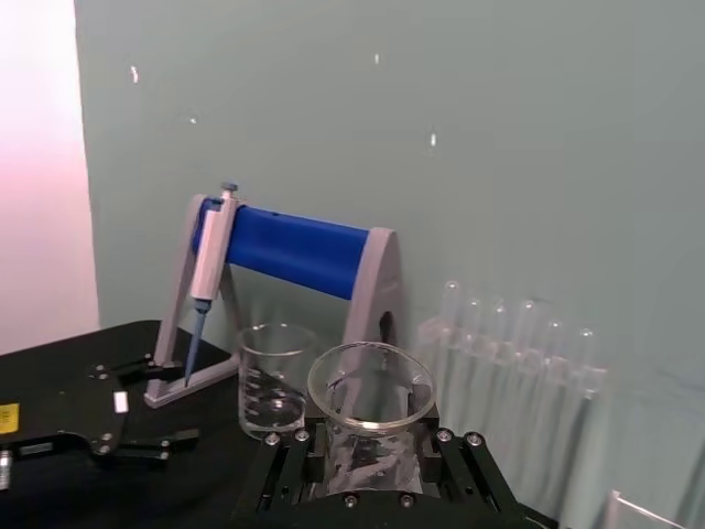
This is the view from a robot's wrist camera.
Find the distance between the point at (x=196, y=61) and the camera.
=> 66cm
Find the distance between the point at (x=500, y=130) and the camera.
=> 41cm
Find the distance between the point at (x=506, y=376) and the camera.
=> 43cm
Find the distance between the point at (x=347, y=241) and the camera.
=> 42cm
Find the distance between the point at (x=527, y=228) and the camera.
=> 41cm
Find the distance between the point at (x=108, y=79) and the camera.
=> 83cm
